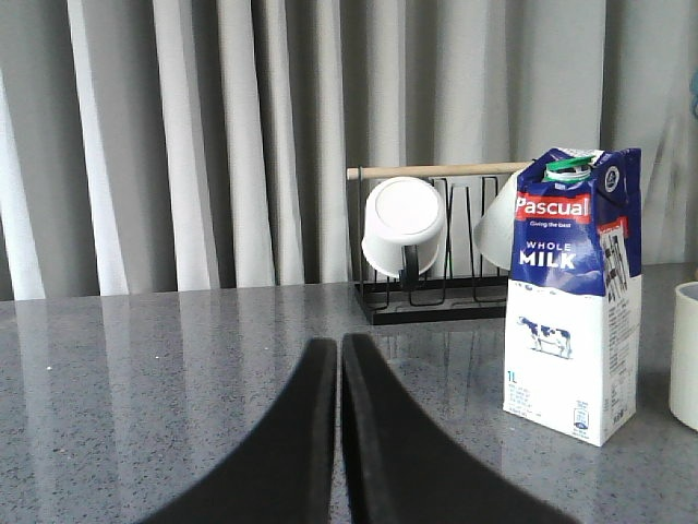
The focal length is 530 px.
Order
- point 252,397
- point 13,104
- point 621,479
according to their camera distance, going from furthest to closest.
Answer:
point 13,104
point 252,397
point 621,479

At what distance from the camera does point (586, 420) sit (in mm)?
375

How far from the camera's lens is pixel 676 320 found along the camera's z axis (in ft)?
1.290

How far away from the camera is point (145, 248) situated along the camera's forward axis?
76.3 cm

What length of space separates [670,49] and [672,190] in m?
0.206

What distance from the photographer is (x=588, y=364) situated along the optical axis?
14.42 inches

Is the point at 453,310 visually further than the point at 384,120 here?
No

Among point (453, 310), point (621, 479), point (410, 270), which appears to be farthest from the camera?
point (453, 310)

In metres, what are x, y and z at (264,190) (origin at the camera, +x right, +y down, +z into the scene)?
(-0.120, -0.067, 0.757)

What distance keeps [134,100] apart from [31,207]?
0.651ft

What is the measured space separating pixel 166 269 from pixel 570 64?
2.089 feet

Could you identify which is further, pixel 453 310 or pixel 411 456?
pixel 453 310

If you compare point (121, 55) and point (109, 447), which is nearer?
point (109, 447)

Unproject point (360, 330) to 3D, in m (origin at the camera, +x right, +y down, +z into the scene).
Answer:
(0.012, 0.104, 0.601)

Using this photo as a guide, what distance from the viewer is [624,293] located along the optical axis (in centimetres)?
38.0

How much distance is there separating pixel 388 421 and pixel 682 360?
0.397 metres

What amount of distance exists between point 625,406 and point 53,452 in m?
0.414

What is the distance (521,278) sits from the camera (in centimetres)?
38.6

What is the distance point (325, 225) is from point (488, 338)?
30.3 cm

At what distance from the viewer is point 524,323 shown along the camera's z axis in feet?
1.288

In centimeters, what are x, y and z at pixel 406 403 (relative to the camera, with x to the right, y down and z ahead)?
(0.9, 2.6, 8.3)

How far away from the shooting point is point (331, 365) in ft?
0.327

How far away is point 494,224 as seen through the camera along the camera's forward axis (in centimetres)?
62.4
